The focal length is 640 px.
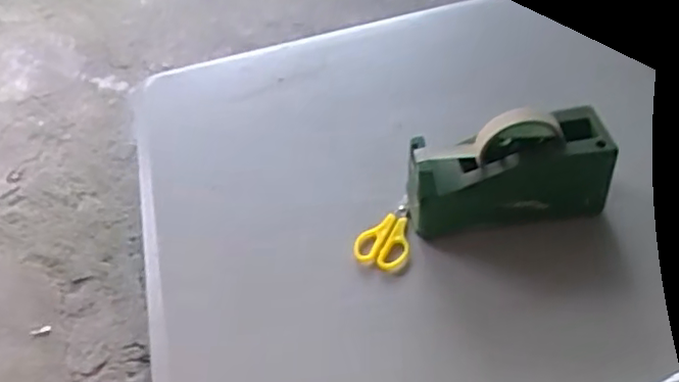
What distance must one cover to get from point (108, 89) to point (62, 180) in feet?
1.587

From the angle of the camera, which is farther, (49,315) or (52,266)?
(52,266)

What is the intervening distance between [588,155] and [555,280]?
0.146 m

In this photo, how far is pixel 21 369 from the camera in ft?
5.166

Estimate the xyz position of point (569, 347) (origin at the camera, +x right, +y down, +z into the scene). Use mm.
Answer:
(250, 170, 693)

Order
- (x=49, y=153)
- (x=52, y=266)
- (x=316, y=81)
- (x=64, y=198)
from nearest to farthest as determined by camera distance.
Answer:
(x=316, y=81) → (x=52, y=266) → (x=64, y=198) → (x=49, y=153)

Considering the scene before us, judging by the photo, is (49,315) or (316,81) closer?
(316,81)

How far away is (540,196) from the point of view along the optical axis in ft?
2.146

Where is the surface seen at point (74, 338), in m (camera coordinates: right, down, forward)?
(-0.670, 0.373, 1.612)

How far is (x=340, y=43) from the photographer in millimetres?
950

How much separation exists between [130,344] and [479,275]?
1.187 metres

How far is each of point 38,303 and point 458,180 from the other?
1.473 m

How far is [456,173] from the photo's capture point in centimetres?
65.3

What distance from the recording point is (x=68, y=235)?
6.495 ft

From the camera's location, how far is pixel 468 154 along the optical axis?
0.640 m

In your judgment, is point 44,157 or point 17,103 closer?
point 44,157

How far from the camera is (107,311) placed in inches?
65.78

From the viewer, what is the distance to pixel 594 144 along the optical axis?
628mm

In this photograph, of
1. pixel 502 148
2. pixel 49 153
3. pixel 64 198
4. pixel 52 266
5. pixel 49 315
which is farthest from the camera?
pixel 49 153

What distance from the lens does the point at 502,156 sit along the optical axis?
64.9cm

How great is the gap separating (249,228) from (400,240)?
0.368m

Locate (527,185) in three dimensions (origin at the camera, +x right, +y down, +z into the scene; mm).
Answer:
(189, -6, 643)

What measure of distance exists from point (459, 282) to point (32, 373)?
1.288 metres
